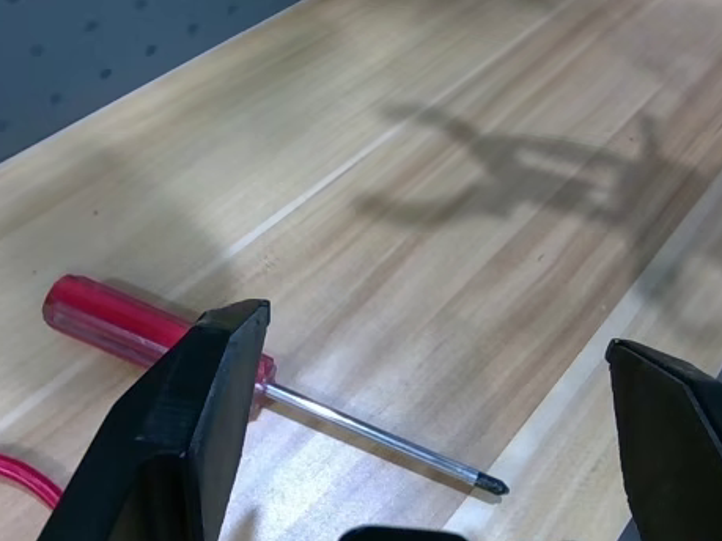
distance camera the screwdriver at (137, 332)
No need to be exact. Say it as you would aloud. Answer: eight inches
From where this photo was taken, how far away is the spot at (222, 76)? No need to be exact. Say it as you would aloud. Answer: thirteen inches
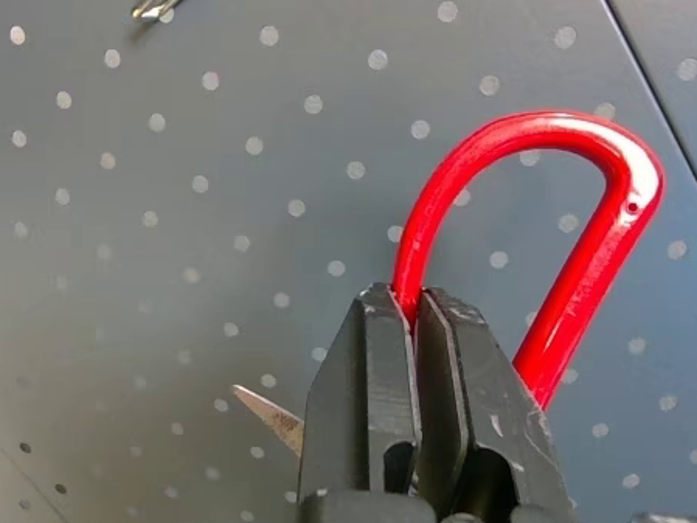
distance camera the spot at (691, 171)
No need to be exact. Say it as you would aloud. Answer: seven inches
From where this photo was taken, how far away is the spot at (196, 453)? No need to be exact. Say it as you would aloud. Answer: ten inches
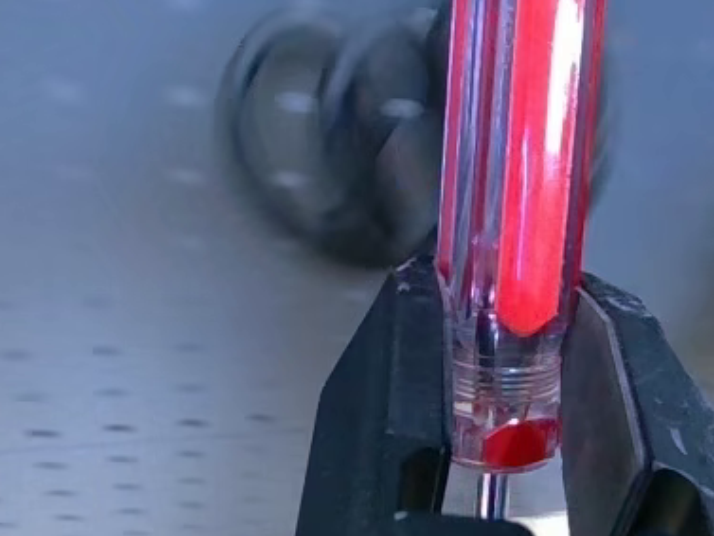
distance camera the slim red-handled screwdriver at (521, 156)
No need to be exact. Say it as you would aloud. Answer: four inches
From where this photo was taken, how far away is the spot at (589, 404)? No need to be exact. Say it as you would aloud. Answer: four inches
